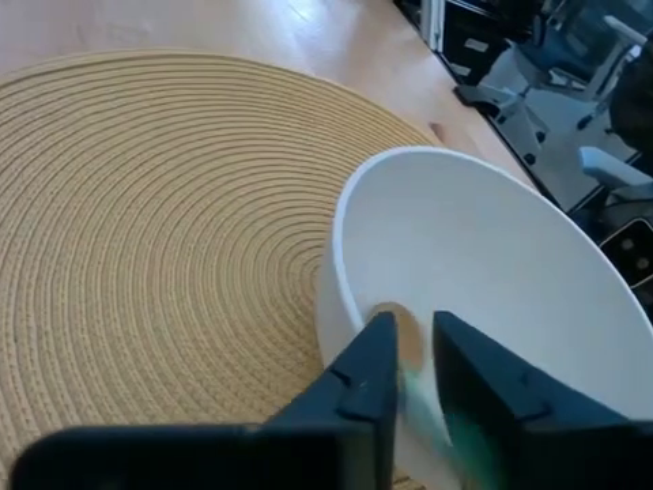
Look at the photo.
When the spot at (441, 271) and the spot at (404, 432) are compared by distance to the camera, the closer is the spot at (404, 432).
The depth gap between the spot at (453, 389) and the farther spot at (437, 309) is 138 mm.
The spot at (22, 36) lies at roughly 247 mm from the camera.
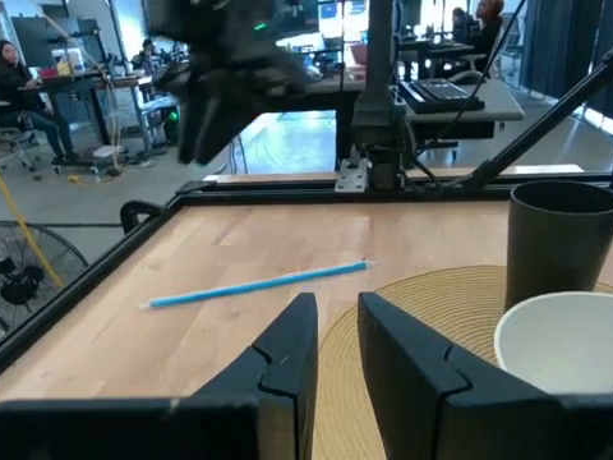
When the spot at (570, 239) and the spot at (134, 133) are compared by distance to the camera, the closer is the spot at (570, 239).
The spot at (393, 279) lies at roughly 483 mm from the camera.
